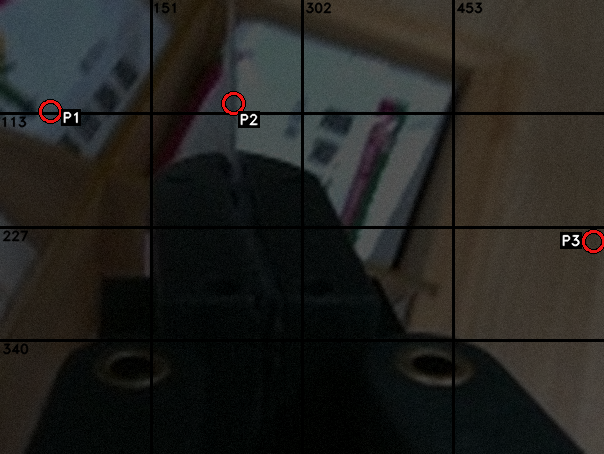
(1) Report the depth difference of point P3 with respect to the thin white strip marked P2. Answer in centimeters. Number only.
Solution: 8.5
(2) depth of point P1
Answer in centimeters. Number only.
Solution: 20.7
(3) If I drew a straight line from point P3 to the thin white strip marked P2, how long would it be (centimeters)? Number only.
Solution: 14.3
